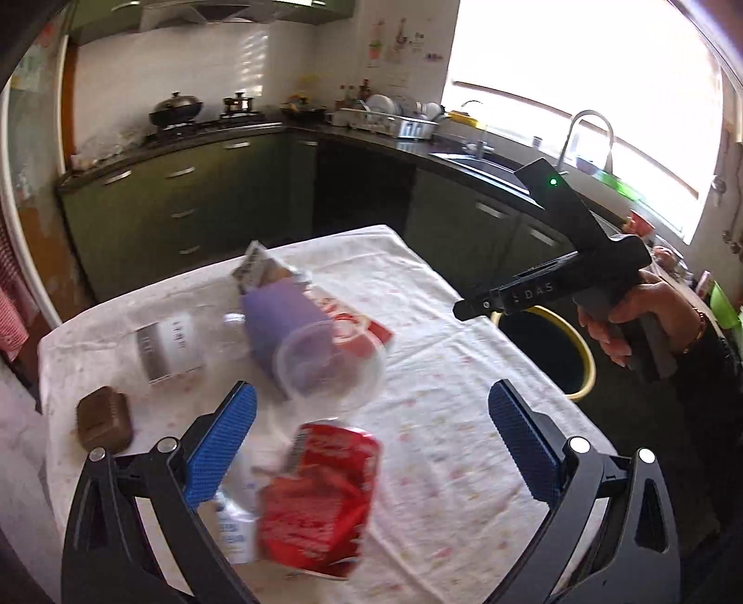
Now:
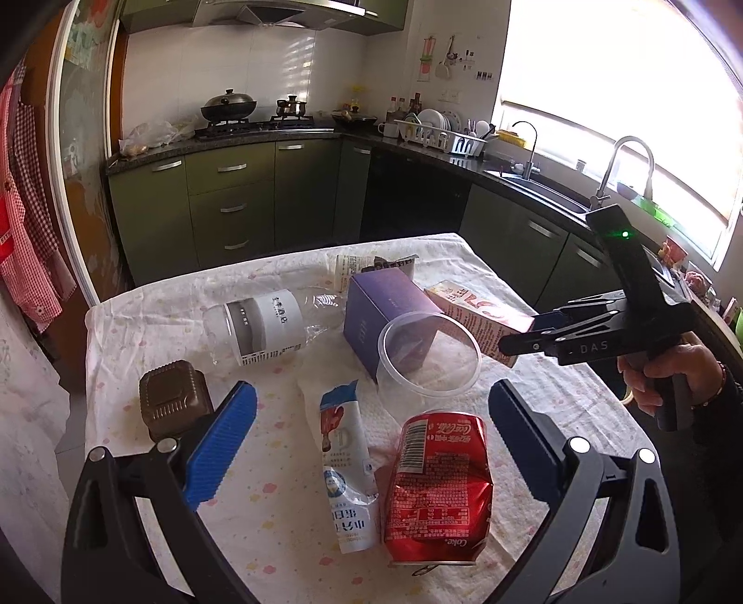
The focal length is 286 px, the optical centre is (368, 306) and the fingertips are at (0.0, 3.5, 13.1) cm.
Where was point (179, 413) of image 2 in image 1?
[106, 435]
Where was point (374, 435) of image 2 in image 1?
[264, 453]
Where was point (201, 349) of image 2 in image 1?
[126, 372]
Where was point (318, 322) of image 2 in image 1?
[227, 338]
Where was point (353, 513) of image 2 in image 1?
[236, 527]
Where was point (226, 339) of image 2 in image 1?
[137, 365]
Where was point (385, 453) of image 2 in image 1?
[275, 471]
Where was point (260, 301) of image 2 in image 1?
[163, 326]
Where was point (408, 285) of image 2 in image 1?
[299, 300]
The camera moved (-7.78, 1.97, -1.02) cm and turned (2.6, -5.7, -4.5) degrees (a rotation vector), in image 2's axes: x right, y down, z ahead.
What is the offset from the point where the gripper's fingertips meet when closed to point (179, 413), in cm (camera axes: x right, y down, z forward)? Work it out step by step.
Match in image 1: (106, 435)
Lens distortion: too large to triangulate
Estimated depth ≈ 17.8 cm
Right of the camera ≈ -14.9 cm
Down from the camera ≈ 8.4 cm
Offset = (right, down, depth) - fingertips = (-14.9, 8.4, 17.8) - (0.0, 3.5, 13.1) = (-14.9, 4.9, 4.7) cm
Is that point where the fingertips would close? no
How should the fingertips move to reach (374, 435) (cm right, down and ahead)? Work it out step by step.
Match in image 1: (264, 453)
Lens distortion: too large to triangulate
Estimated depth ≈ 19.8 cm
Right of the camera ≈ 0.4 cm
Down from the camera ≈ 9.6 cm
Offset = (right, down, depth) - fingertips = (0.4, 9.6, 19.8) - (0.0, 3.5, 13.1) = (0.4, 6.1, 6.7) cm
Is that point where the fingertips would close? no
